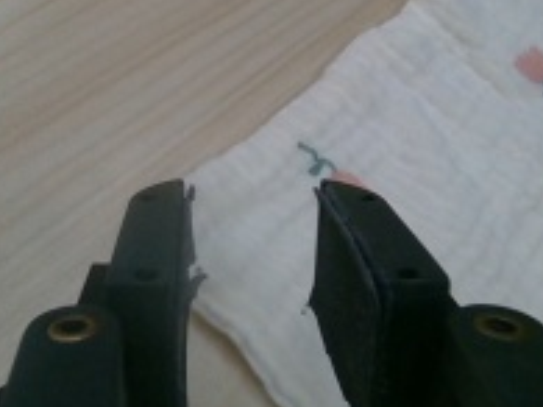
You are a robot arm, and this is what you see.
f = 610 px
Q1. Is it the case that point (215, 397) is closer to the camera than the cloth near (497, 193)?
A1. Yes.

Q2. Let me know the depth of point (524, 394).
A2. Approximately 0.063 m.

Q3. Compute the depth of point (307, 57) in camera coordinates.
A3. I'd say 0.206 m.

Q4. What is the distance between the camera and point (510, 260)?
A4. About 0.186 m.

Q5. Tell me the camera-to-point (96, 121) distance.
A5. Approximately 0.169 m.

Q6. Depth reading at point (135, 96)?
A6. I'd estimate 0.177 m.

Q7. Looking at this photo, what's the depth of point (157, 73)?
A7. 0.184 m, roughly.

